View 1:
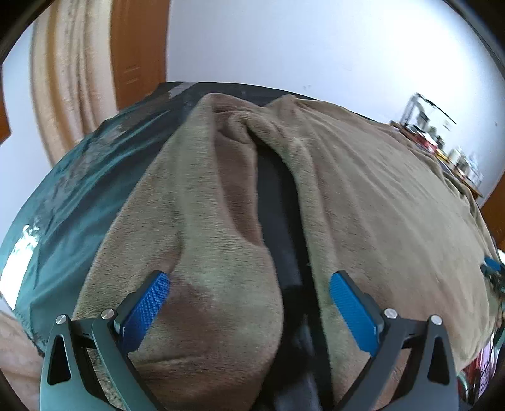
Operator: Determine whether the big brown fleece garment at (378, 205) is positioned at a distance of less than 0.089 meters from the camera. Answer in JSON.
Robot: {"estimate": false}
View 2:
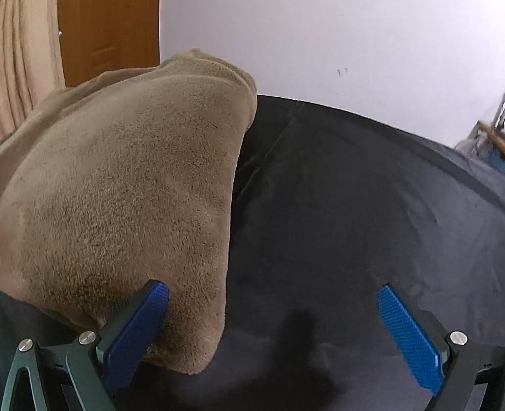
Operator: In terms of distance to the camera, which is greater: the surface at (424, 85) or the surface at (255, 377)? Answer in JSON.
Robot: {"estimate": "surface at (424, 85)"}
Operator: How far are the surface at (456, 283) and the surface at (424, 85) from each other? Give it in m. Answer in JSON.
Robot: {"estimate_m": 1.52}
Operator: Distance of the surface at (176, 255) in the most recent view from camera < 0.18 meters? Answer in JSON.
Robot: {"estimate": true}
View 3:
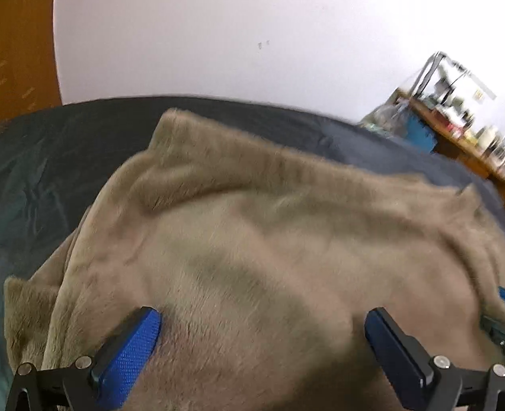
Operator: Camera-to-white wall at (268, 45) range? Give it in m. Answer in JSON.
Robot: {"estimate_m": 1.13}
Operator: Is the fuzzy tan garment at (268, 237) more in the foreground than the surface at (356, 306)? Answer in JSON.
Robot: {"estimate": false}
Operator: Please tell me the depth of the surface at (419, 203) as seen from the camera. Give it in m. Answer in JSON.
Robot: {"estimate_m": 0.19}
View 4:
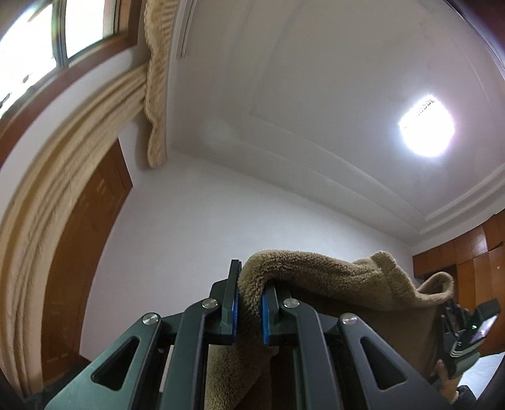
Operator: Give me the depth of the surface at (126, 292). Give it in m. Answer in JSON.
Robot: {"estimate_m": 1.33}
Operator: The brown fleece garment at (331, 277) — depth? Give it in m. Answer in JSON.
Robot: {"estimate_m": 0.09}
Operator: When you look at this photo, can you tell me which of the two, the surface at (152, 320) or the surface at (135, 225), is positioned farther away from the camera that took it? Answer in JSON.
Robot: {"estimate": "surface at (135, 225)"}
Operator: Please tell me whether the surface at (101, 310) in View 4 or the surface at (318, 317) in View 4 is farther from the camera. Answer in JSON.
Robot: {"estimate": "surface at (101, 310) in View 4"}
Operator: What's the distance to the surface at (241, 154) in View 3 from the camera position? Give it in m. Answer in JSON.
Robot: {"estimate_m": 0.15}
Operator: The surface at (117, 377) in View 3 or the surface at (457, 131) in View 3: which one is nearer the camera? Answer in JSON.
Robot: {"estimate": "surface at (117, 377) in View 3"}
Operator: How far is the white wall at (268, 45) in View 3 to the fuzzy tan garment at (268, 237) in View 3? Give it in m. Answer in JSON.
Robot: {"estimate_m": 1.34}
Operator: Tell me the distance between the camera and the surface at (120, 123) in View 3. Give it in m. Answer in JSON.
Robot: {"estimate_m": 0.21}
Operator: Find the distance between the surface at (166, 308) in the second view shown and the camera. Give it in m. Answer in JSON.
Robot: {"estimate_m": 0.10}
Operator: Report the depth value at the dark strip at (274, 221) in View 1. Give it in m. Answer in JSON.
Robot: {"estimate_m": 0.17}
